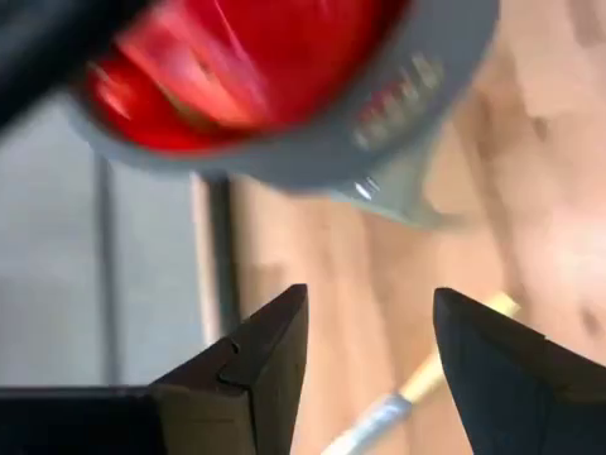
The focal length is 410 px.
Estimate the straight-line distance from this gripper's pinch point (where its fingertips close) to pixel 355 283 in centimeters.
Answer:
23.7

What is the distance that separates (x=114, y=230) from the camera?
5.647ft

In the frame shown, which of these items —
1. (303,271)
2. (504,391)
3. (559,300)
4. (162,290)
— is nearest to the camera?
(504,391)

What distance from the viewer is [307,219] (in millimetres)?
370

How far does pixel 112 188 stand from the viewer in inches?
69.23

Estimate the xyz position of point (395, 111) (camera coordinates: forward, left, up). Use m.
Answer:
(0.121, -0.028, 0.035)

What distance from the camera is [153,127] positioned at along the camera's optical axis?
0.166 metres

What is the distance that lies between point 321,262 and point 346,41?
0.255 m

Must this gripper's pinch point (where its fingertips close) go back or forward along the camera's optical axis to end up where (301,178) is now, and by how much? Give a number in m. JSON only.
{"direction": "forward", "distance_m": 0.022}

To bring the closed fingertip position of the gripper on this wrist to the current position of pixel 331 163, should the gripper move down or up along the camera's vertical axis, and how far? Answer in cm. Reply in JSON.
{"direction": "up", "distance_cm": 4.0}

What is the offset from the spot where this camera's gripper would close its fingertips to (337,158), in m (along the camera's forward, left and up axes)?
(0.018, 0.008, 0.041)

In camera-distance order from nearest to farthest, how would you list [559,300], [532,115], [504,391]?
1. [504,391]
2. [559,300]
3. [532,115]

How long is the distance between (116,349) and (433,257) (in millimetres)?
1605

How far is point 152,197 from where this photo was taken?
5.448ft

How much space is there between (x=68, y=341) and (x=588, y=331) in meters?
1.902

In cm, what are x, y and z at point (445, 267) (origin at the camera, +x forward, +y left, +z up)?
(31.3, -11.2, -3.1)

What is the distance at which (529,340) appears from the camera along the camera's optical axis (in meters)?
0.071

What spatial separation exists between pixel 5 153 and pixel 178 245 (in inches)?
46.21

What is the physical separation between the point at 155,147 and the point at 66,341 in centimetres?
188.5

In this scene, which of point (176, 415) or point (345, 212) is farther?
point (345, 212)

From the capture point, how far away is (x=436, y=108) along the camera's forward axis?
0.117m

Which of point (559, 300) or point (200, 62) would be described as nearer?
point (200, 62)

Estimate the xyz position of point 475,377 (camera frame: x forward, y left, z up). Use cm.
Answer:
(7.9, -3.5, -3.0)

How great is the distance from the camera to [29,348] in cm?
181.6

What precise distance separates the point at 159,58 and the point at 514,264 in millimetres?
273

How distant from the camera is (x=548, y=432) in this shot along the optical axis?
5.6 cm

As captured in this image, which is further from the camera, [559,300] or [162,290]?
[162,290]
